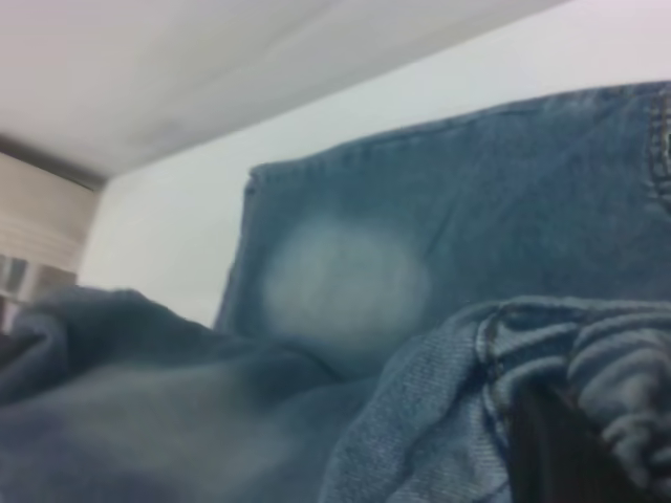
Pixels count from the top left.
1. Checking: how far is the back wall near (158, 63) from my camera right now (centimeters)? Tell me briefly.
Measured from the camera, the back wall near (158, 63) is 67.0 centimeters away.
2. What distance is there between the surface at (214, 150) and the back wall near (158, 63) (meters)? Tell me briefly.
Straight-line distance, the surface at (214, 150) to the back wall near (158, 63): 0.107 meters.
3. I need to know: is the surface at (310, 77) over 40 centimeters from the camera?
Yep
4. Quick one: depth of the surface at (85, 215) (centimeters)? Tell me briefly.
The camera is separated from the surface at (85, 215) by 104.5 centimeters.
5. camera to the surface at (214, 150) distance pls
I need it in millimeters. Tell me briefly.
The surface at (214, 150) has a depth from the camera of 719 millimeters.
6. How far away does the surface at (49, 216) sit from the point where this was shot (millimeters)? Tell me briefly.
Seen from the camera, the surface at (49, 216) lies at a depth of 1008 millimeters.
